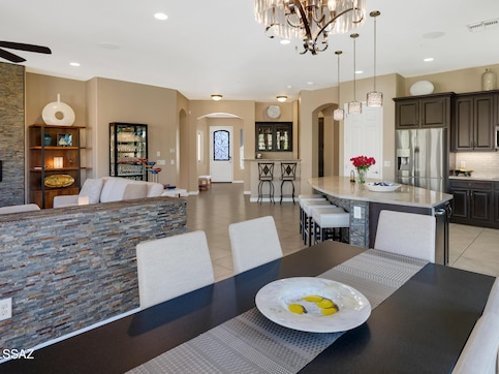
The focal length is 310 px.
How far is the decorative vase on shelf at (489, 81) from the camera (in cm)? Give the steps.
Opposite edges: (488, 68), (488, 90)
True size ≈ 39.0 cm
Size in pixels = 90 - 68 = 22 px
Distance from the camera = focal length * true size / size in pixels = 310 * 39.0 / 22 = 549.5 cm
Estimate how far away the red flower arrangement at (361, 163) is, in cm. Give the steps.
Opposite edges: (352, 165), (375, 159)
True size ≈ 32.9 cm
Size in pixels = sqrt((375 - 352)^2 + (165 - 159)^2) = 24 px
Distance from the camera = focal length * true size / size in pixels = 310 * 32.9 / 24 = 425.0 cm
